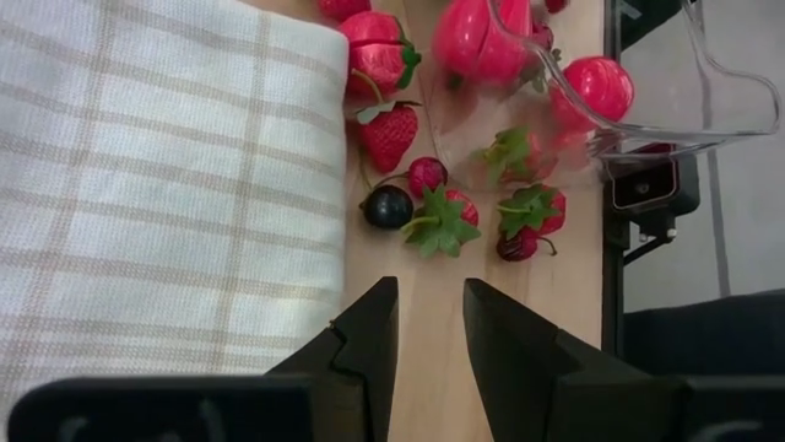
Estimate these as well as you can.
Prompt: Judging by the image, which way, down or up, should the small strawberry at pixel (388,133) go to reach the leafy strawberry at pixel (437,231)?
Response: down

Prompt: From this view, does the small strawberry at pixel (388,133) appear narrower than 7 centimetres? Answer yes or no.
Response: yes

